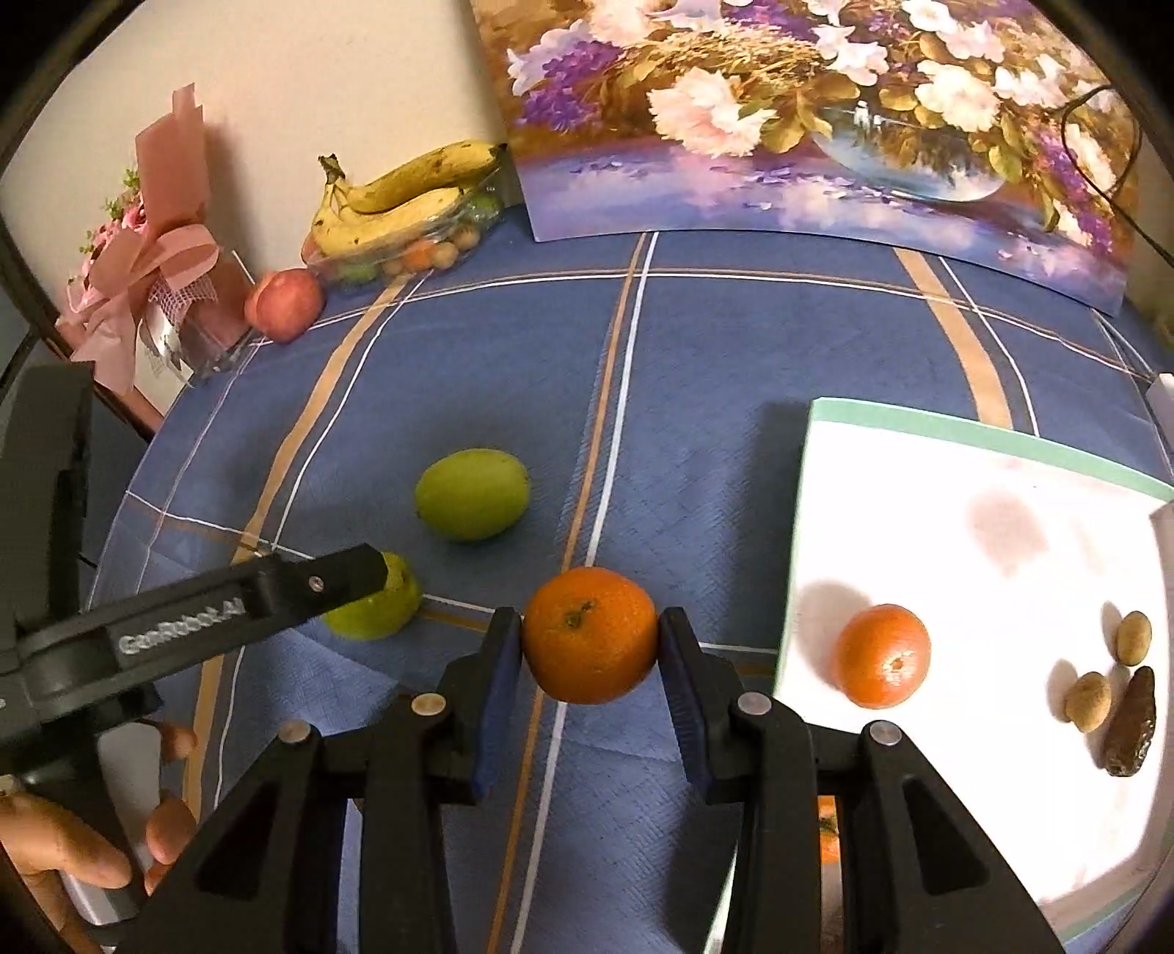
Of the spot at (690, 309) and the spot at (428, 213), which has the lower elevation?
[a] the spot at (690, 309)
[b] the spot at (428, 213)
a
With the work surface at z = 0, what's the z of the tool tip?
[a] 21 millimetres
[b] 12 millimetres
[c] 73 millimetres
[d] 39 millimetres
d
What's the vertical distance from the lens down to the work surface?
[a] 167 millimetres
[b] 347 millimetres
a
